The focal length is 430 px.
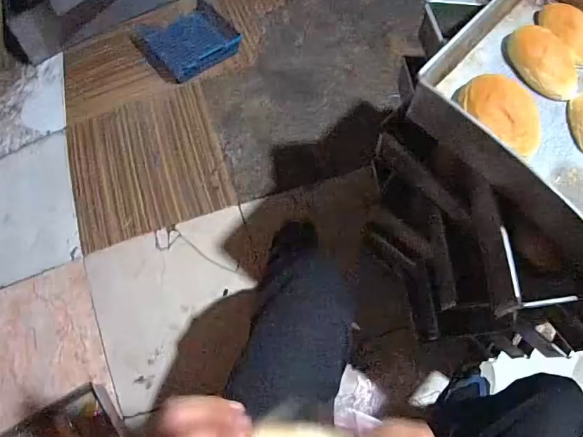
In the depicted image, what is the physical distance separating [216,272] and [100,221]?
31.8 centimetres

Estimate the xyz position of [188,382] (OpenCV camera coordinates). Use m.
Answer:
(-0.213, 0.334, 0.827)

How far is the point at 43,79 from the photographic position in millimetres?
1135

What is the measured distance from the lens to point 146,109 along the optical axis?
108.8 centimetres

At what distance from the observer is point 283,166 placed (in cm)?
101.7

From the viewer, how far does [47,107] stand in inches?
43.17

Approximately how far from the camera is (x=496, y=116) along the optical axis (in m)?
0.394

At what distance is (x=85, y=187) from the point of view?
3.280 ft

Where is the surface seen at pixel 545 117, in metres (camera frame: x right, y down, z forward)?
(0.298, -0.129, 0.441)

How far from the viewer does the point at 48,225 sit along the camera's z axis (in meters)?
0.959

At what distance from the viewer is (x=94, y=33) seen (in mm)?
1155

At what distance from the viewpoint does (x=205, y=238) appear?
0.956 m

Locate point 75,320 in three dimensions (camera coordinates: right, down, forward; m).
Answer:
(-0.495, 0.220, 0.879)
